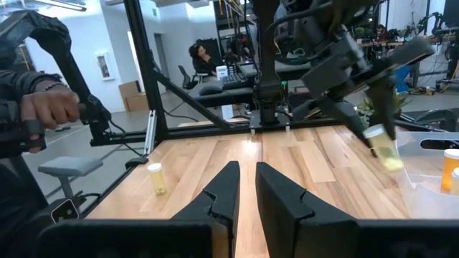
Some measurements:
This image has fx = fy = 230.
- What's the lateral misalignment of the white cap at (x=452, y=153) relative to the jaws? In cm, please. A rough figure will do. Tell me briefly.
- Best guess: 32 centimeters to the right.
- How far would the fingers have to move in a straight line to touch the small medicine bottle at (x=155, y=168)? In cm, please. A rough figure will do. Answer in a sentence.
- The small medicine bottle at (x=155, y=168) is 39 centimeters away.
- How far ahead of the fingertips is the white cap at (x=452, y=153), measured along the gripper's pointing direction? In cm, please. A rough figure will do. Tell me briefly.
- 21 centimeters forward.
